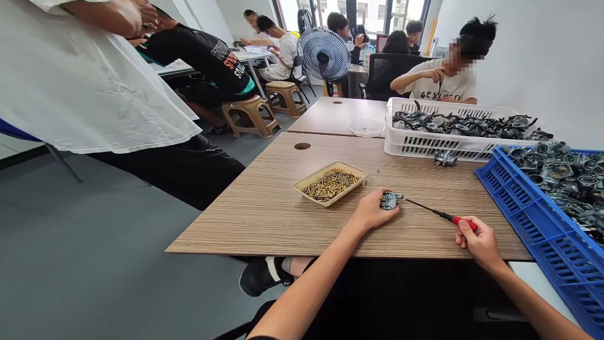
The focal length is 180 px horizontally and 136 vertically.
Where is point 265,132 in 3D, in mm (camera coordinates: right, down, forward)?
(-344, -522, 2274)

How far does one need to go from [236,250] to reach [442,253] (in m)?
0.43

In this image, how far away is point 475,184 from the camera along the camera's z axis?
1.391 feet

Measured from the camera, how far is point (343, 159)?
70.8cm

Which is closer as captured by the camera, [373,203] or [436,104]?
[373,203]

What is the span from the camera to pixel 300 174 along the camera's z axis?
2.072 feet

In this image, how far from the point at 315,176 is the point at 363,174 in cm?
13.9

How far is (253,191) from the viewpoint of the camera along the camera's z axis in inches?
23.20

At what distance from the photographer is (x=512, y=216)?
0.28 m

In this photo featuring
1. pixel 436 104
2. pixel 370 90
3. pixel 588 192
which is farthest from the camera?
pixel 370 90

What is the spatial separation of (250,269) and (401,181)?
0.51 metres

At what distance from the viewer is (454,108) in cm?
69.1

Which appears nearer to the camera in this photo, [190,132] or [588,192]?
[588,192]

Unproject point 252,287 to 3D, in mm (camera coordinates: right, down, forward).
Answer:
(-114, 382, 513)

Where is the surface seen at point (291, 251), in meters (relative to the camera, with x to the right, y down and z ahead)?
(-0.020, 0.222, 0.403)

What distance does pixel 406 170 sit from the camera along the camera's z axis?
551 millimetres

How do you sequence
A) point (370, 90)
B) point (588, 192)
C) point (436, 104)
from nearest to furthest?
point (588, 192)
point (436, 104)
point (370, 90)

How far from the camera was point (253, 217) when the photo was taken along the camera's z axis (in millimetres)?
507

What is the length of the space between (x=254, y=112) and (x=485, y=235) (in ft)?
7.60

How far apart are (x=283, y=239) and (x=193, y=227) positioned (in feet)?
0.68

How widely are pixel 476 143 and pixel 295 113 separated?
97.01 inches

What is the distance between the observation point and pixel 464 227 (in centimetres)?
27.0
